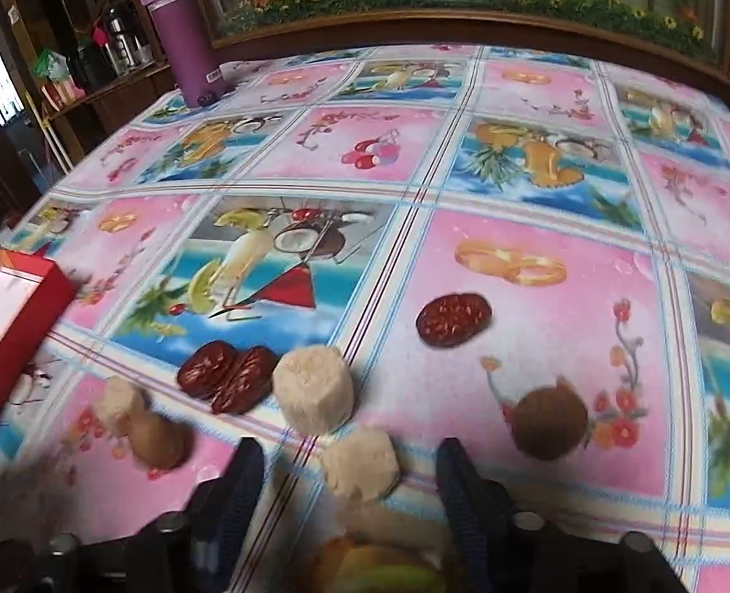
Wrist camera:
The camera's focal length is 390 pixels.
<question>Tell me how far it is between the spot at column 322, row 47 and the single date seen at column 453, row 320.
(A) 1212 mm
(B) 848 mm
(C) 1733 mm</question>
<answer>A</answer>
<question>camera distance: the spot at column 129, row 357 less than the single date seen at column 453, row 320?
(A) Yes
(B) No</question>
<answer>B</answer>
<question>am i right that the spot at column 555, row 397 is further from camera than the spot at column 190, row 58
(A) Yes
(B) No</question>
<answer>B</answer>
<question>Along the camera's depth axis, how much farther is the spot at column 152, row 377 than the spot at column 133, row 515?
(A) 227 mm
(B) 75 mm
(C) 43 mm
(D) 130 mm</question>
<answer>C</answer>
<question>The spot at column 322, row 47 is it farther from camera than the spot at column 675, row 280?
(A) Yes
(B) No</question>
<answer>A</answer>
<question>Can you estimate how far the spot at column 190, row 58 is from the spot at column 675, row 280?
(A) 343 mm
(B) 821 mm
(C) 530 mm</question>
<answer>C</answer>
